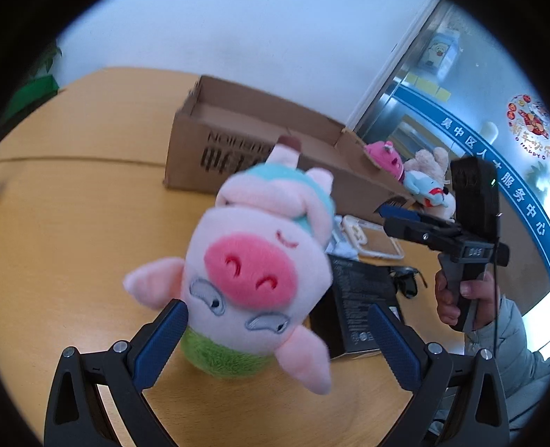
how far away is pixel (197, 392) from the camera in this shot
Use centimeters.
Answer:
11.4 cm
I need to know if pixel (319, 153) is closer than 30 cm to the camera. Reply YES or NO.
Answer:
NO
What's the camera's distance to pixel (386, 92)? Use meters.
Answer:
0.911 m
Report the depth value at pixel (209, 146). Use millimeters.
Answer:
218 mm
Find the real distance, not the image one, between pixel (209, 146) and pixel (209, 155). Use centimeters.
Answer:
1.2 cm
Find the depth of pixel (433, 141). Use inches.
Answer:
28.4 in
